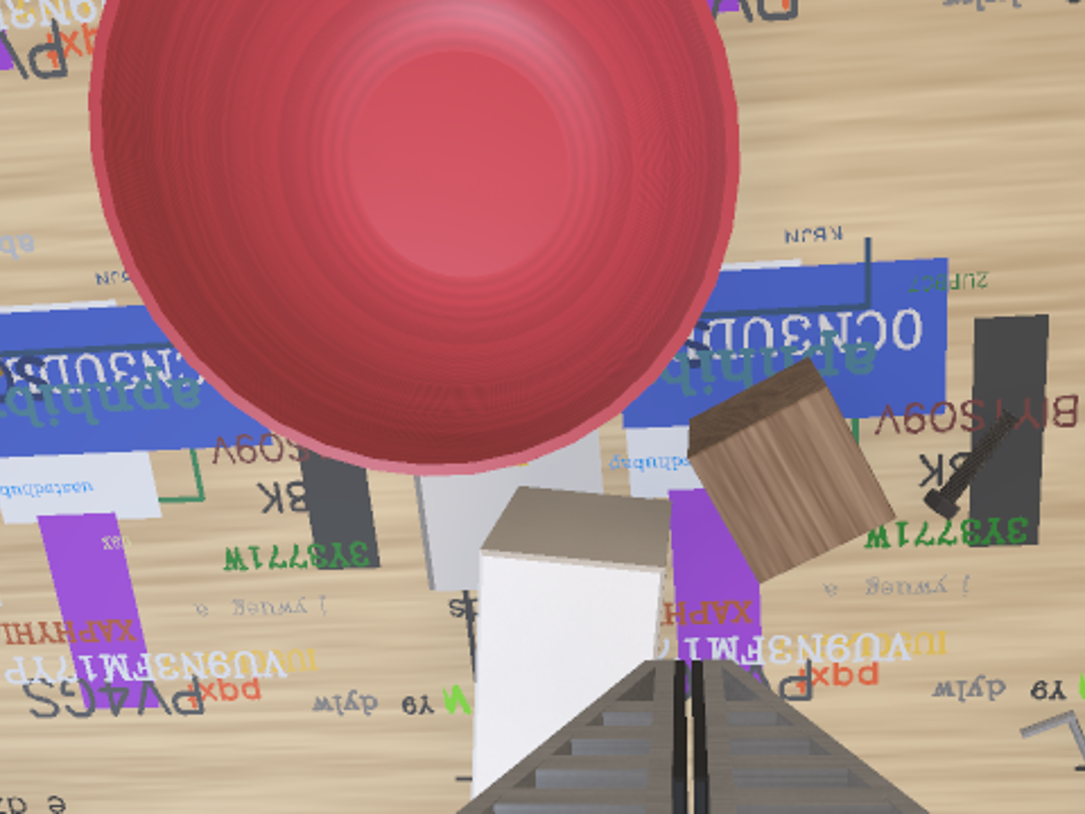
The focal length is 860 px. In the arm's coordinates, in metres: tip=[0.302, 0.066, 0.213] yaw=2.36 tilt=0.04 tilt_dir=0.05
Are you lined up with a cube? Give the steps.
Cube: pixel (785, 471)
Spot straight below the gripper: (695, 466)
Gap right in the image ≈ 0.023 m
Gap up in the image ≈ 0.011 m
Image right, in the arm's axes = (cos(yaw), sin(yaw)) = (cos(2.36), sin(2.36)) = (-0.710, 0.704)
Image up, in the arm's axes = (-sin(yaw), cos(yaw)) = (-0.704, -0.710)
Move = gap right · image right + gap up · image up = 0.023 · (-0.710, 0.704) + 0.011 · (-0.704, -0.710) = (-0.024, 0.008) m
Goal = tip + move = (0.302, 0.066) + (-0.024, 0.008) = (0.278, 0.074) m
Length of the move = √((-0.024)² + 0.008²) = 0.025 m
Lined up (within 0.02 m)? 0.025 ≥ 0.02, so no
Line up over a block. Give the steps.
Block: pixel (561, 613)
Spot straight below the gripper: (695, 466)
Gap right in the image ≈ -0.034 m
Gap up in the image ≈ -0.022 m
Image right, in the arm's axes = (cos(yaw), sin(yaw)) = (cos(2.36), sin(2.36)) = (-0.710, 0.704)
Image up, in the arm's axes = (-sin(yaw), cos(yaw)) = (-0.704, -0.710)
Move = gap right · image right + gap up · image up = -0.034 · (-0.710, 0.704) + (-0.022) · (-0.704, -0.710) = (0.040, -0.008) m
Goal = tip + move = (0.302, 0.066) + (0.040, -0.008) = (0.342, 0.058) m
Length of the move = √(0.040² + (-0.008)²) = 0.041 m
Lined up before the move (within 0.02 m)? 0.041 ≥ 0.02, so no
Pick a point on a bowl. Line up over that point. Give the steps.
Bowl: pixel (419, 209)
Spot straight below the gripper: (695, 466)
Gap right in the image ≈ -0.075 m
Gap up in the image ≈ 0.077 m
Image right, in the arm's axes = (cos(yaw), sin(yaw)) = (cos(2.36), sin(2.36)) = (-0.710, 0.704)
Image up, in the arm's axes = (-sin(yaw), cos(yaw)) = (-0.704, -0.710)
Move = gap right · image right + gap up · image up = -0.075 · (-0.710, 0.704) + 0.077 · (-0.704, -0.710) = (-0.001, -0.107) m
Goal = tip + move = (0.302, 0.066) + (-0.001, -0.107) = (0.301, -0.041) m
Length of the move = √((-0.001)² + (-0.107)²) = 0.107 m
Lined up before the move (within 0.02 m)? 0.107 ≥ 0.02, so no
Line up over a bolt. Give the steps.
Bolt: pixel (968, 469)
Spot straight below the gripper: (695, 466)
Gap right in the image ≈ 0.077 m
Gap up in the image ≈ 0.000 m
Image right, in the arm's axes = (cos(yaw), sin(yaw)) = (cos(2.36), sin(2.36)) = (-0.710, 0.704)
Image up, in the arm's axes = (-sin(yaw), cos(yaw)) = (-0.704, -0.710)
Move = gap right · image right + gap up · image up = 0.077 · (-0.710, 0.704) + 0.000 · (-0.704, -0.710) = (-0.055, 0.054) m
Goal = tip + move = (0.302, 0.066) + (-0.055, 0.054) = (0.247, 0.120) m
Length of the move = √((-0.055)² + 0.054²) = 0.077 m
Lined up before the move (within 0.02 m)? 0.077 ≥ 0.02, so no
